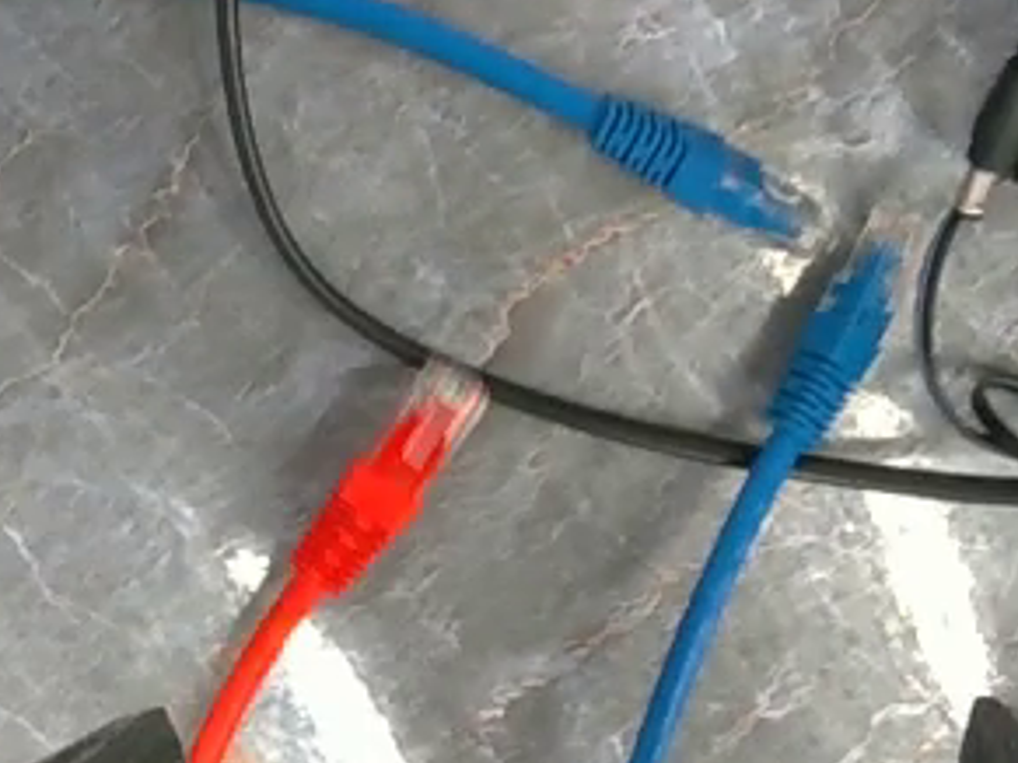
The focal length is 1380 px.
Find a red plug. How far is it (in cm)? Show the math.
Location: (372, 509)
Endpoints: (313, 587), (470, 373)
Span in the image = √((470 - 313)² + (587 - 373)²) = 265 px
Physical span ≈ 4.5 cm
Depth = focal length × physical span / span in the image = 1380 × 4.5 / 265 = 23.4 cm
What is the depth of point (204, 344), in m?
0.23
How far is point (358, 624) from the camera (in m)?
0.25
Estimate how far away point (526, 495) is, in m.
0.25
